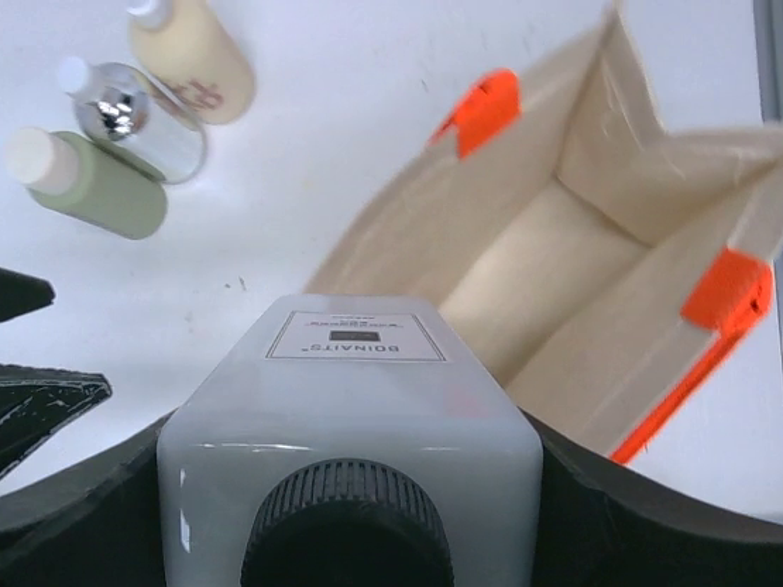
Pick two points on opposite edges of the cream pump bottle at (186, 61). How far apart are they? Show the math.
True size ≈ 7.2 cm
Endpoints: (160, 80), (227, 33)
Size in pixels = √((227 − 160)² + (80 − 33)²) = 82 px
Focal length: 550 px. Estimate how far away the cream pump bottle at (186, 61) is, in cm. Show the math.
Distance from the camera = focal length × true size / size in pixels = 550 × 7.2 / 82 = 48.3 cm
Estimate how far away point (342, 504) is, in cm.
8.8
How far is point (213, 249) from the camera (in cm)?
56.6
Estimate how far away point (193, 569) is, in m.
0.101
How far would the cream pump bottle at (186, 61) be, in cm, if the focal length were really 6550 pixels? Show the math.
Distance from the camera = focal length × true size / size in pixels = 6550 × 7.2 / 82 = 575.1 cm
